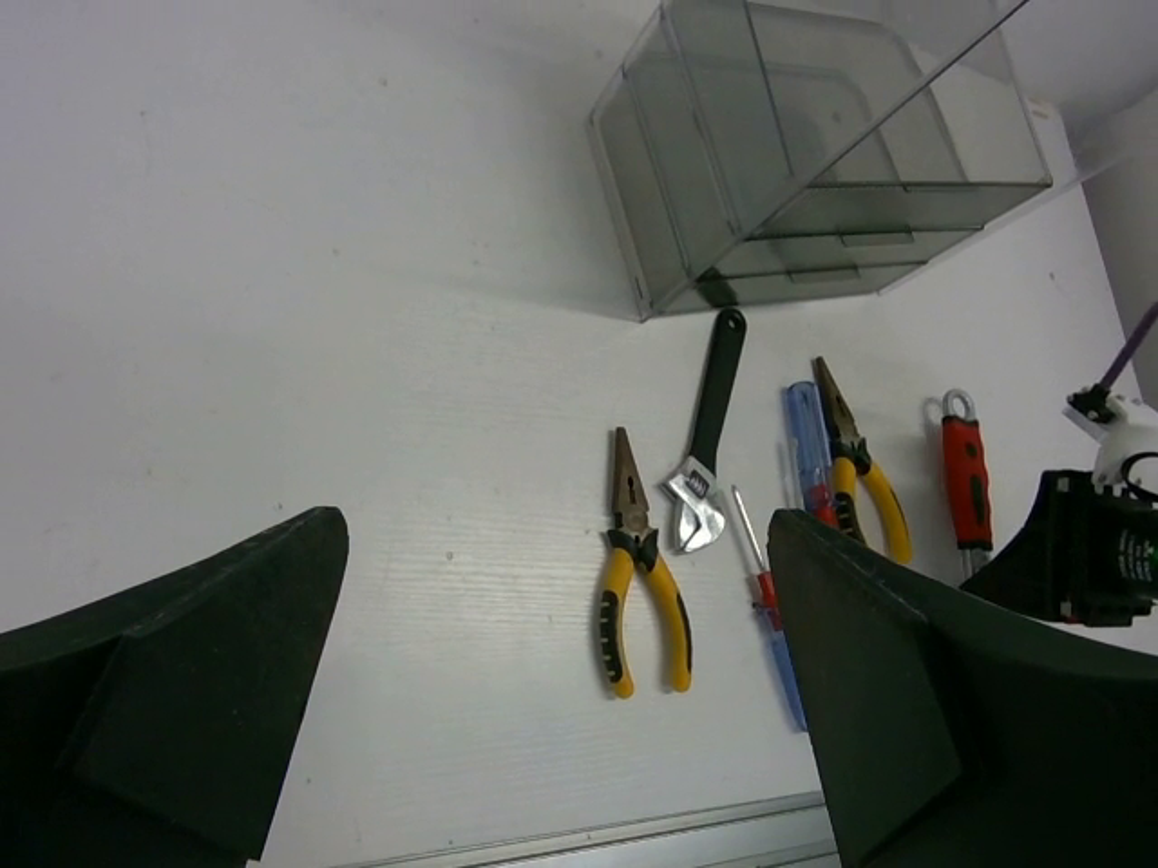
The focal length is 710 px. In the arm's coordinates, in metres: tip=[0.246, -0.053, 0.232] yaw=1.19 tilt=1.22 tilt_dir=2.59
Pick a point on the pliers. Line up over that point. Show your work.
Pliers: at (634, 537)
Where the gripper would land: (376, 605)
Error right in the image ≈ 0.146 m
Error up in the image ≈ 0.043 m
Image right, in the arm's axes = (cos(yaw), sin(yaw)) = (cos(1.19), sin(1.19)) = (0.372, 0.928)
Image up, in the arm's axes = (-sin(yaw), cos(yaw)) = (-0.928, 0.372)
Move = error right * image right + error up * image up = 0.146 * (0.372, 0.928) + 0.043 * (-0.928, 0.372) = (0.014, 0.151) m
Target = tip + move = (0.246, -0.053) + (0.014, 0.151) = (0.260, 0.098) m
Length of the move = sqrt(0.014^2 + 0.151^2) = 0.152 m
Already lined up (within 0.02 m)? 0.152 >= 0.02, so no
